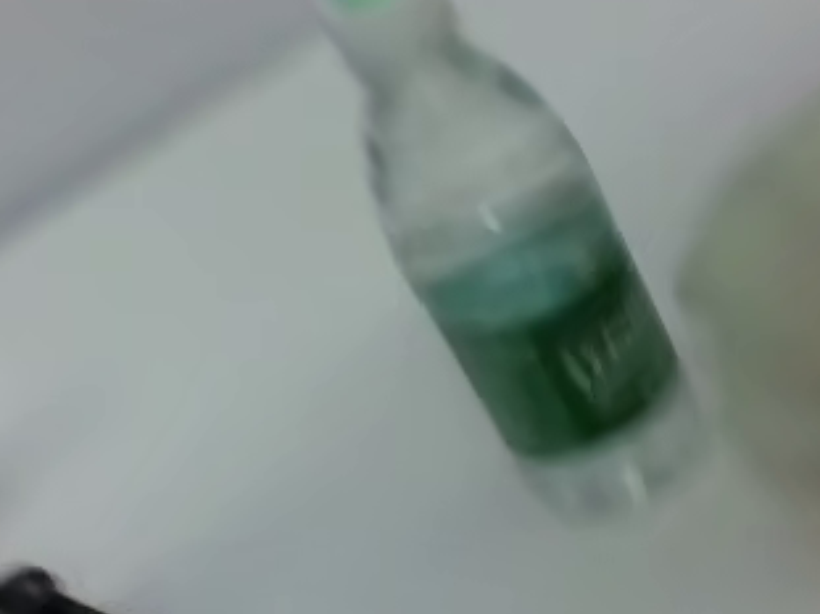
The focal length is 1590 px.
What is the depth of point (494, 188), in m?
0.422
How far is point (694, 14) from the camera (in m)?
0.759
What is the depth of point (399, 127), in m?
0.423
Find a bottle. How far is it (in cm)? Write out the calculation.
Pixel: (494, 217)
Edges: (409, 279), (600, 190)
Size in the image = √((600 - 409)² + (279 - 190)²) = 211 px
Real size ≈ 5.8 cm
Depth = focal length × real size / size in the image = 1590 × 5.8 / 211 = 43.7 cm
